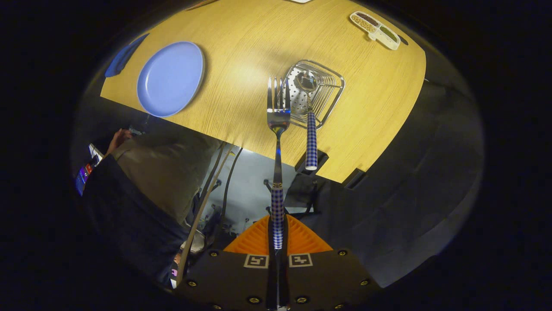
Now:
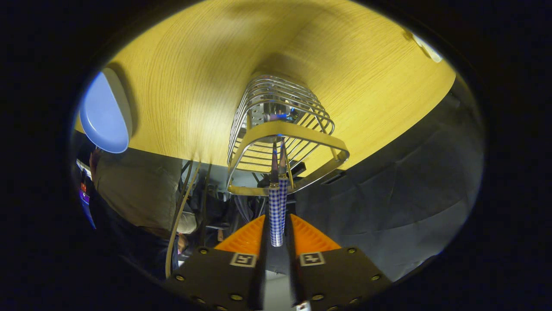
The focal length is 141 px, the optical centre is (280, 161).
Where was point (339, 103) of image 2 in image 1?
[363, 71]
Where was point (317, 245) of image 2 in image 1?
on the gripper
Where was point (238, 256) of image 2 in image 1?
on the gripper
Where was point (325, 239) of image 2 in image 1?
on the gripper
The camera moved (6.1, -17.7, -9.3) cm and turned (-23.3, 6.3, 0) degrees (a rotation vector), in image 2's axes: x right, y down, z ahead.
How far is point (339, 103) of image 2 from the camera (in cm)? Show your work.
Match in image 1: (363, 71)
Lens distortion: too large to triangulate
Estimated depth ≈ 21.1 cm
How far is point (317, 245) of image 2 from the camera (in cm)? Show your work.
Match in image 1: it moves with the camera, so can't triangulate
Estimated depth ≈ 7.9 cm
